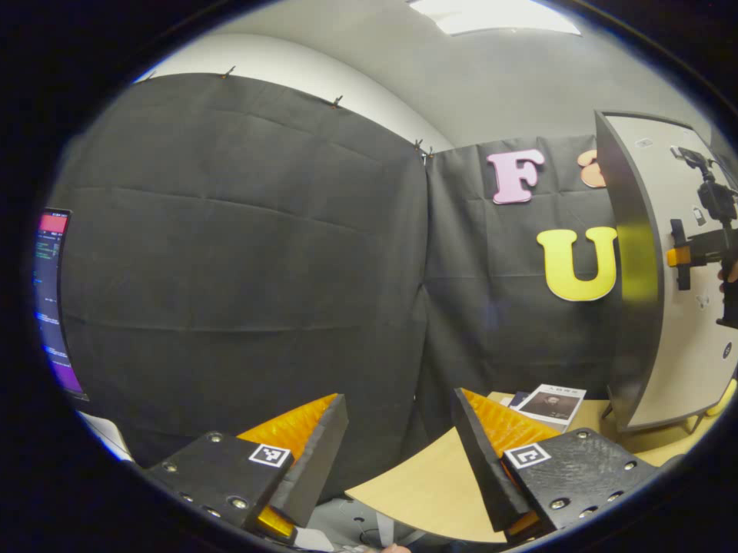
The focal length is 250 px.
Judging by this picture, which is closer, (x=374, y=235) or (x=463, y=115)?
(x=374, y=235)

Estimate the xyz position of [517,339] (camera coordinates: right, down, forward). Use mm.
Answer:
(620, 307, 866)

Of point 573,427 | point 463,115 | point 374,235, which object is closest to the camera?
point 573,427

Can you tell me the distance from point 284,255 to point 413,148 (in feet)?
3.650

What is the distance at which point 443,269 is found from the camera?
1135 mm

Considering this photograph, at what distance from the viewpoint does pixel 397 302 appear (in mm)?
1031

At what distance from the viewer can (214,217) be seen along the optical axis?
55.2 cm

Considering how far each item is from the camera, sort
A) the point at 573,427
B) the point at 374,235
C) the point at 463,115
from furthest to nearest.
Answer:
the point at 463,115 > the point at 374,235 > the point at 573,427

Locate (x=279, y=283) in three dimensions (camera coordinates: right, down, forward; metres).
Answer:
(-0.261, 0.021, 0.681)

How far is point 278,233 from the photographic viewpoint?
692mm

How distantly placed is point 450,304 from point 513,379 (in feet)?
1.645

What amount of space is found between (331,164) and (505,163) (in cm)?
88.1

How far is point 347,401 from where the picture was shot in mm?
790

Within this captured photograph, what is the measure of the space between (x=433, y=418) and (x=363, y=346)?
2.307 ft

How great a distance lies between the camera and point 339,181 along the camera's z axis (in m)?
0.876

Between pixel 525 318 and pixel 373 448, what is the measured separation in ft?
3.048

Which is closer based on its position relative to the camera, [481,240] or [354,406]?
[354,406]

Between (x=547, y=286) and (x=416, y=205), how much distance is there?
0.782 meters

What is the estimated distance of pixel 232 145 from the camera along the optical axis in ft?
1.866

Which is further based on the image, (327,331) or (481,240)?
(481,240)

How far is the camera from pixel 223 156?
553mm

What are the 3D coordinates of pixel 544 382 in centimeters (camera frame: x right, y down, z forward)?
(72.5, 51.4, 74.9)

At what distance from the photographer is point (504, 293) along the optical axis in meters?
0.940
